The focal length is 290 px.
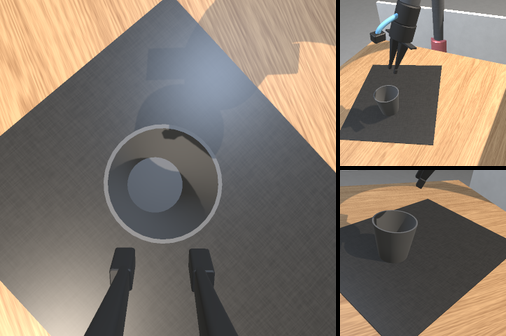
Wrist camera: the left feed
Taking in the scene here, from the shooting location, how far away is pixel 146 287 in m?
0.29

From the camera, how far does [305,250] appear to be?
31.1cm

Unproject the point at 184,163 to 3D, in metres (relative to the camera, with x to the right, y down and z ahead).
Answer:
(0.015, -0.004, 0.273)

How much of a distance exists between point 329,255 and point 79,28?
0.36 meters

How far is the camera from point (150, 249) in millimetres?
290

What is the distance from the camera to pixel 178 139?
0.23 m

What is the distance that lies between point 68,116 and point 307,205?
269mm

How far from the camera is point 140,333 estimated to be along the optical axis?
0.928 ft

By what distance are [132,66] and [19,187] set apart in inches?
6.63

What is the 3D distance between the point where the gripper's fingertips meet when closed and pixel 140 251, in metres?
0.17

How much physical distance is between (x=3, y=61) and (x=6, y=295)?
9.22 inches

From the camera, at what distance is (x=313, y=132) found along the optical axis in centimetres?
32.4

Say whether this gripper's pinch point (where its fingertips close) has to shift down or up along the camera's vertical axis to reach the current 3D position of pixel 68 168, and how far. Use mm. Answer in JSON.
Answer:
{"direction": "up", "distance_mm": 39}

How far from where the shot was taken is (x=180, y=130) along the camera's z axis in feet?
0.72

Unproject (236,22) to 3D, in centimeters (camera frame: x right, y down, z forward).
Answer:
(7.6, -16.1, 32.2)

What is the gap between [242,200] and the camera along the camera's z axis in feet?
1.00

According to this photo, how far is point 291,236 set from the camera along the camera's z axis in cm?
31.0

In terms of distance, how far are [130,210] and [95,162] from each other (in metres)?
0.07

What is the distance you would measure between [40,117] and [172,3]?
186mm

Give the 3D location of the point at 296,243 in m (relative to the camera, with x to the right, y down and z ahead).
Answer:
(0.136, 0.080, 0.310)
